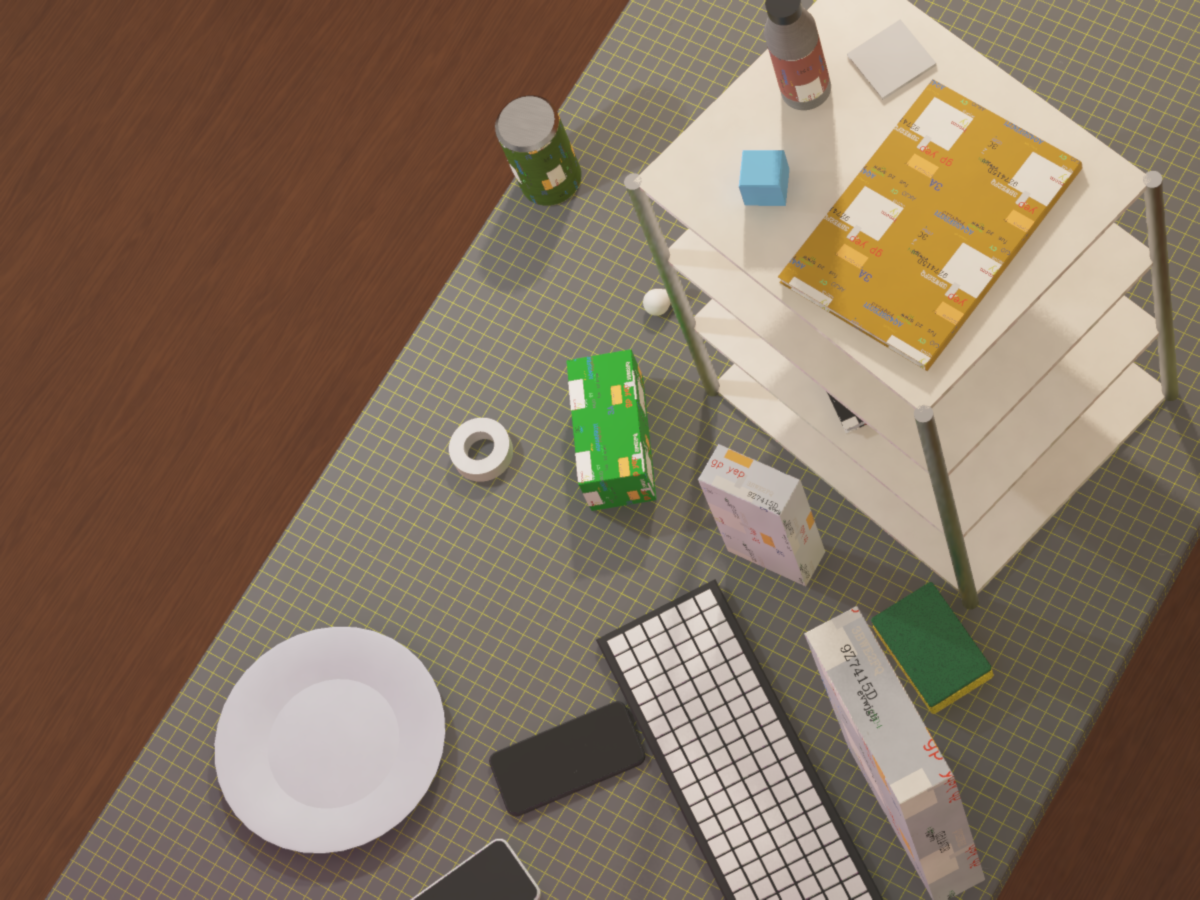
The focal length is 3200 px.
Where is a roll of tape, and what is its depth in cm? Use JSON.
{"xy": [475, 434], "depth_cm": 321.0}
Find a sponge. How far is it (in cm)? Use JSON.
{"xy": [932, 647], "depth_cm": 301.0}
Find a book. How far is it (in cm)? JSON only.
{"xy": [930, 224], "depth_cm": 272.2}
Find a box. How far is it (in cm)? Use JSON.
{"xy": [762, 514], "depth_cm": 295.4}
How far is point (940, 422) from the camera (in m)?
2.813
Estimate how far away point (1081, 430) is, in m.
3.091
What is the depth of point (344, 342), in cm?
427.8
